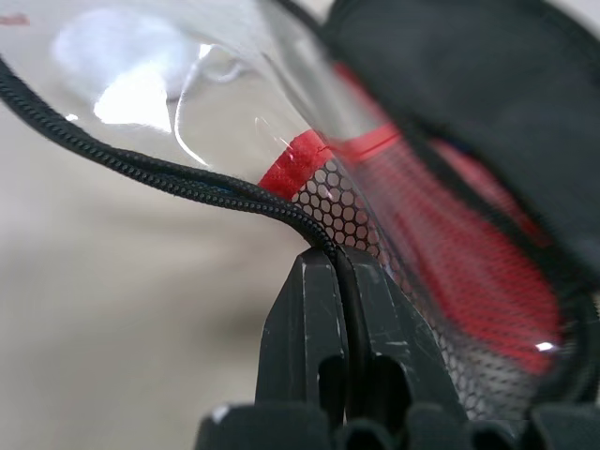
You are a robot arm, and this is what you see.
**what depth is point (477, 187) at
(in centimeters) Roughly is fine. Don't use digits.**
Sixteen centimetres

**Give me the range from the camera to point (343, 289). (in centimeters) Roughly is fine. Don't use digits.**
Seven centimetres

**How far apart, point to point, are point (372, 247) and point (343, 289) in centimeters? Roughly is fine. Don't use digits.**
Four centimetres

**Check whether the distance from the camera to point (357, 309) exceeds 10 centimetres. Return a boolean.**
False

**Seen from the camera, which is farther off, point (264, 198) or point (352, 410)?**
Point (264, 198)

